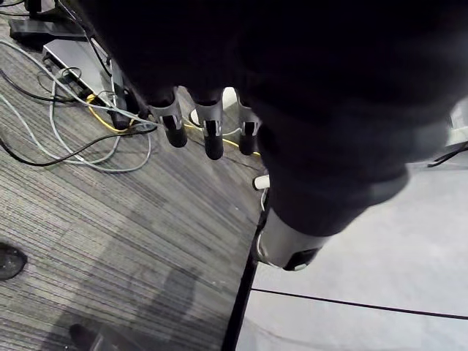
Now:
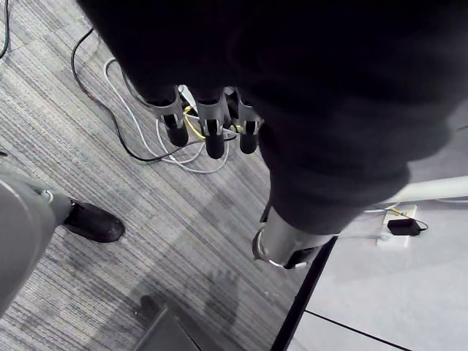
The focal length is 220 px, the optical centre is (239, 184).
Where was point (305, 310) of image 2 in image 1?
[251, 288]
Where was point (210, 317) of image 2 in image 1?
[159, 324]
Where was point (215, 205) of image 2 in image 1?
[145, 205]
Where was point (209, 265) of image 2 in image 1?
[148, 271]
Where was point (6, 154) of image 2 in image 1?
out of view
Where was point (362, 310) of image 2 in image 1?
[298, 274]
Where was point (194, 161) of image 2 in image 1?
[110, 159]
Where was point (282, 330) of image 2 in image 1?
[233, 313]
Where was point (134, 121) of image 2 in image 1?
[19, 117]
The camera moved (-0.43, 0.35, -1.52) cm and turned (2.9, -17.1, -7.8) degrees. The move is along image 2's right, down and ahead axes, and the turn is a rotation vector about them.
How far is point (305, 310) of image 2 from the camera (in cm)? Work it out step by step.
In image 1: (251, 288)
Lens distortion: small
With the camera's turn undone = (251, 288) rotated by (-2.9, 17.1, 7.8) degrees = (304, 314)
Disparity in y = 314 − 310 = 4 px, too small to triangulate
Estimated depth ≈ 74.1 cm
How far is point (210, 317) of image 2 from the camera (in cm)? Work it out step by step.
In image 1: (159, 324)
Lens distortion: small
With the camera's turn undone = (159, 324) rotated by (-2.9, 17.1, 7.8) degrees = (209, 322)
Disparity in y = 322 − 317 = 5 px, too small to triangulate
Estimated depth ≈ 61.6 cm
